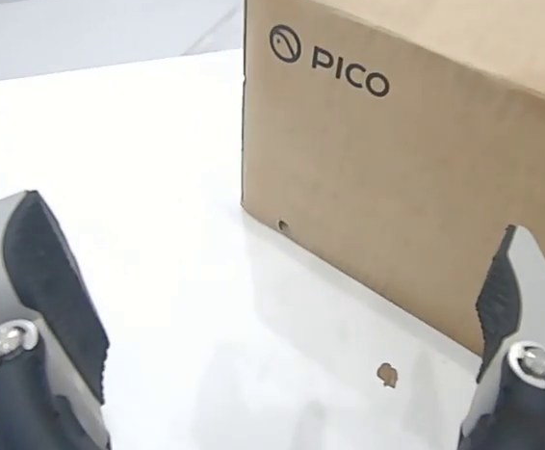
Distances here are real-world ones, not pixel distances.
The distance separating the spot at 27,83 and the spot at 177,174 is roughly 7 in.
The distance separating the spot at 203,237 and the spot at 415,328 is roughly 6 in.
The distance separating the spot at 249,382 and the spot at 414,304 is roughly 4 in.
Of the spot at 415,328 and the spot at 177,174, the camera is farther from the spot at 177,174.
